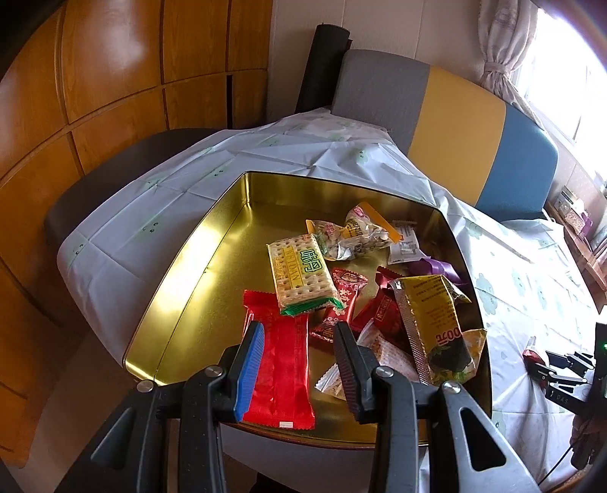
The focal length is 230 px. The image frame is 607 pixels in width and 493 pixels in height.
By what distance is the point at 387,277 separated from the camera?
0.213 m

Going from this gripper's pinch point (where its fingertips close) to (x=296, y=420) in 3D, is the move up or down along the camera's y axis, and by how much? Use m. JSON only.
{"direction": "down", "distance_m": 0.080}

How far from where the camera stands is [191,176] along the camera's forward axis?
0.377 metres

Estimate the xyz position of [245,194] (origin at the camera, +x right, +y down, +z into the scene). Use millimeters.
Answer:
(-72, -96, 305)

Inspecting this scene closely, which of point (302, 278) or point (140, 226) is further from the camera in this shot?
point (140, 226)

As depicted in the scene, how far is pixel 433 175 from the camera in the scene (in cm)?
81.9

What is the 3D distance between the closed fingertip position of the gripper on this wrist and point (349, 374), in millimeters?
54

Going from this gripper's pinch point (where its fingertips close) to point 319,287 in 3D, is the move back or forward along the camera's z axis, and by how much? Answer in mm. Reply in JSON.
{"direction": "forward", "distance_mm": 58}

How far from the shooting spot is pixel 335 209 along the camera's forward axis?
0.307m

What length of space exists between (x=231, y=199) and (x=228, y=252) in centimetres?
6.6

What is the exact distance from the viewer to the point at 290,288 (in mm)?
192

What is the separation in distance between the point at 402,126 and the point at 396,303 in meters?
0.906

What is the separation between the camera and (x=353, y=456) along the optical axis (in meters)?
0.131

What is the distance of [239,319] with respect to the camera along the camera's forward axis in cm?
20.5

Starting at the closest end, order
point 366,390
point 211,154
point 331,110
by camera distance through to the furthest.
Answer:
point 366,390 < point 211,154 < point 331,110

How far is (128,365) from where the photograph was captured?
0.387ft

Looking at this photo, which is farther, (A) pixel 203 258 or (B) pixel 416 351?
(A) pixel 203 258

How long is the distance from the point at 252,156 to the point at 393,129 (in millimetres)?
694

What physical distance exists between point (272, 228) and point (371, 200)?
0.134 metres

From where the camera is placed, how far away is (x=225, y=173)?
381 mm

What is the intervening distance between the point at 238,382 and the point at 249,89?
4.479ft

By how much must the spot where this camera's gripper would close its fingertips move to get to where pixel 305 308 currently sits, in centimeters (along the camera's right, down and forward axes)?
(0.6, 0.0, 5.4)

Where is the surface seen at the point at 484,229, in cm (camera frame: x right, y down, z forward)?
(36.2, -6.9, 34.3)

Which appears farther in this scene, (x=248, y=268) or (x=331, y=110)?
(x=331, y=110)

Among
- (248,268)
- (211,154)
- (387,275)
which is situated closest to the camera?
(387,275)

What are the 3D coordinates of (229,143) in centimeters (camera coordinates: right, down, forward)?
(-16.1, -28.6, 47.8)

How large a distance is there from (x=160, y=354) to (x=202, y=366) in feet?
0.133
